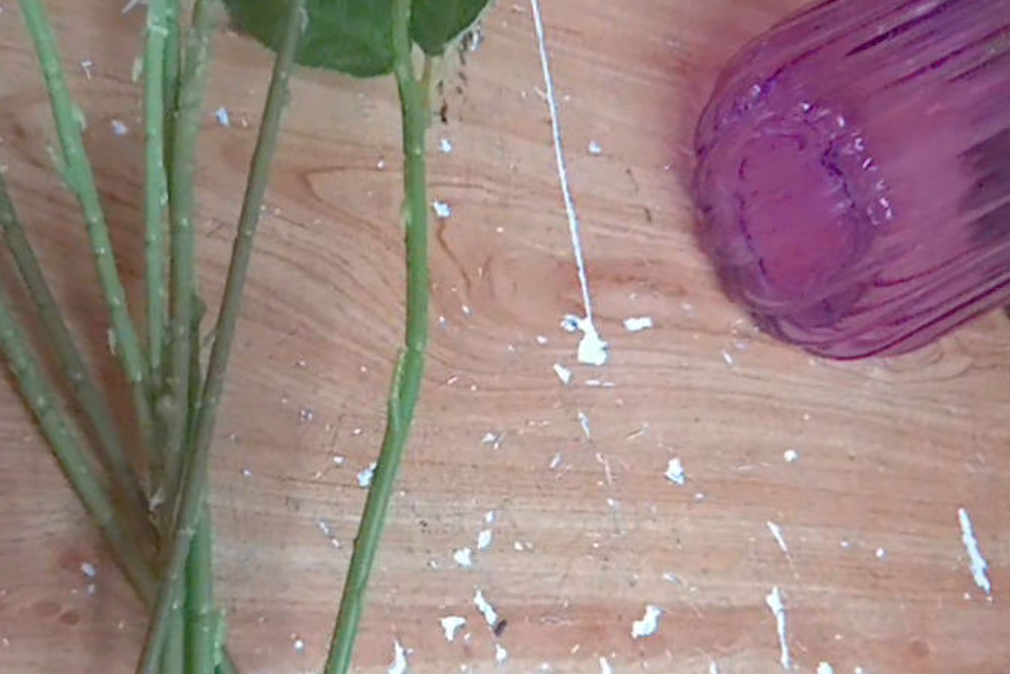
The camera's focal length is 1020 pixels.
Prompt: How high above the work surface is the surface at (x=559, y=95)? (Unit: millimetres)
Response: 0 millimeters

